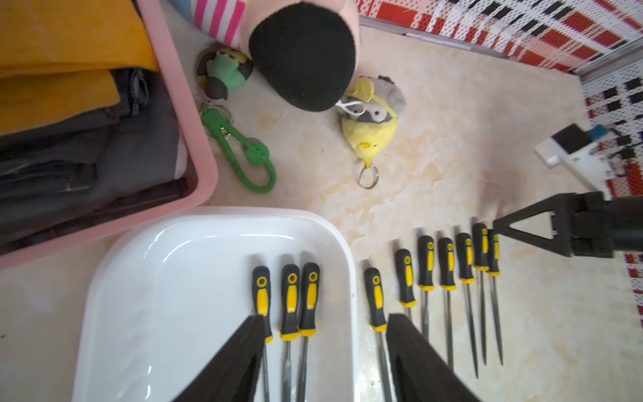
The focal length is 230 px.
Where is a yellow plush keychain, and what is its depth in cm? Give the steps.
Location: (373, 104)
Edges: (342, 120), (391, 138)
Size in the image = sqrt((391 - 342)^2 + (138 - 120)^2) = 52 px
Physical size ≈ 5.7 cm
Depth = focal length * physical size / size in the image = 230 * 5.7 / 52 = 25.2 cm
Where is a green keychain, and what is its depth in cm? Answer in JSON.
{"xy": [215, 122], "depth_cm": 20.9}
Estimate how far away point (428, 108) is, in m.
0.33
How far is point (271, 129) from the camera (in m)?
0.24
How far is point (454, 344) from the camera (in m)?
0.29
